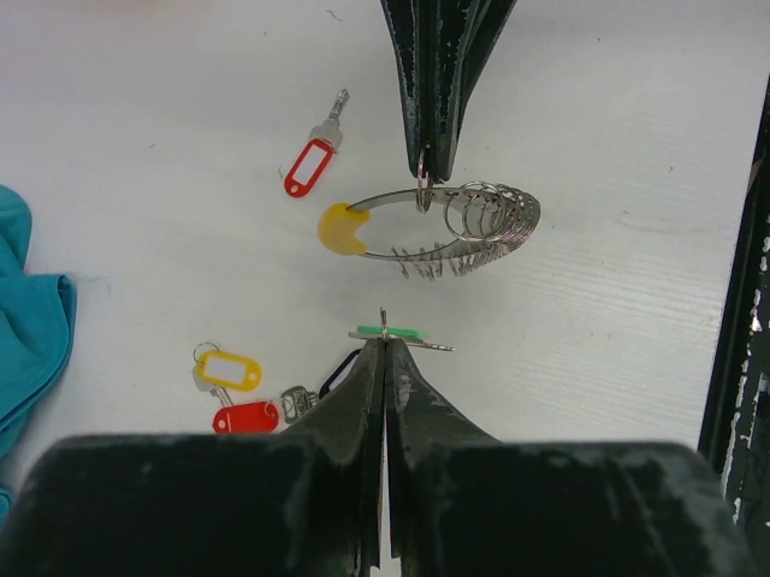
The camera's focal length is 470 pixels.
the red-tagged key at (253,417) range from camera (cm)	31.3
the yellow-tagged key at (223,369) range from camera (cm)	32.6
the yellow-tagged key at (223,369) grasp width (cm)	2.1
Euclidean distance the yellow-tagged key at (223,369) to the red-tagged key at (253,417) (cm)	4.1
